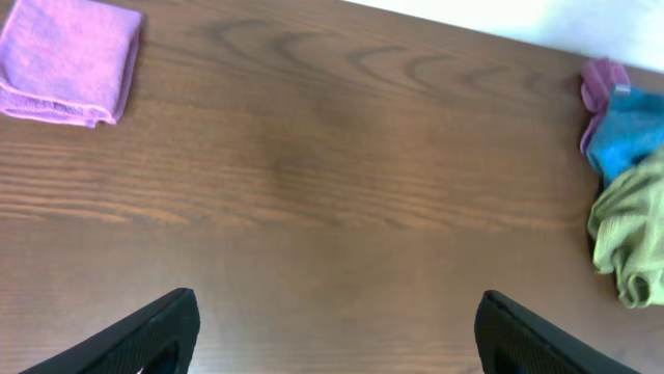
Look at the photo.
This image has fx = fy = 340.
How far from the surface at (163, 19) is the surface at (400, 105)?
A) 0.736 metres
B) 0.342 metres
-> B
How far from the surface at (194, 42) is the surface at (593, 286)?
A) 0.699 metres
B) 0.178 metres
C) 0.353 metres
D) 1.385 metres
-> A
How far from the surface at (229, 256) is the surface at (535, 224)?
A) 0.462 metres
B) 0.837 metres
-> A
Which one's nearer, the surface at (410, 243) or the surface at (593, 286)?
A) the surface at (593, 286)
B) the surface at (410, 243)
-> B
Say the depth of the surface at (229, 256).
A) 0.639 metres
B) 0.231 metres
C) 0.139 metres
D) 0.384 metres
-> D
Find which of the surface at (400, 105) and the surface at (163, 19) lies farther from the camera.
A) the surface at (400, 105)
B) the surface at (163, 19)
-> A
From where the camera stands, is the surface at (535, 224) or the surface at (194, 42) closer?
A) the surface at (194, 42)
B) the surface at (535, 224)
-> A
